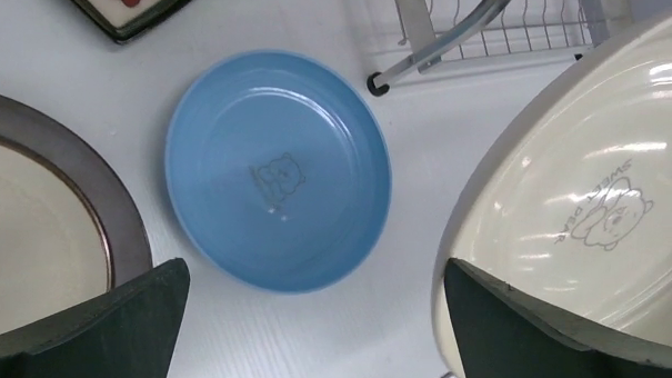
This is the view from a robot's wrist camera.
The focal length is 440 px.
Input: From the jaws, how far left or right is the blue plate at x=278, y=170?
Output: 1.3 inches left
Input: The cream plate at x=562, y=212 is on the left or the right of the end effector?
Output: Right
Input: Find the distance between the cream plate at x=562, y=212 and the camera.
Output: Approx. 7.2 inches
Input: Along the approach direction, how far is the blue plate at x=278, y=170 past the fingertips?
Output: Approx. 7.3 inches
